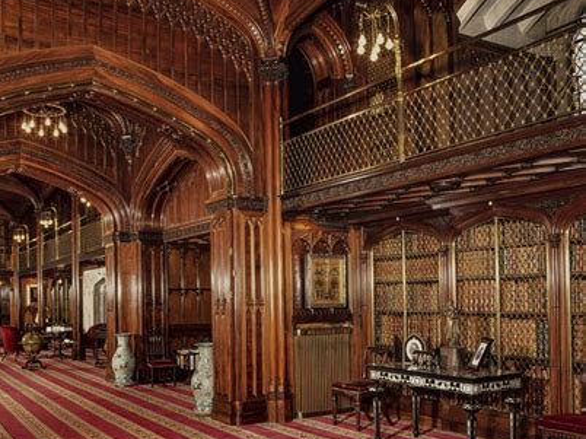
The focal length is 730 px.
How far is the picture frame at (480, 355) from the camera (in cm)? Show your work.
Edge pixels: (489, 337), (473, 369)
Real size: about 38.8 cm
Size in pixels = sqrt((489 - 473)^2 + (369 - 337)^2) = 36 px
Distance from the camera = focal length * real size / size in pixels = 730 * 38.8 / 36 = 786.8 cm
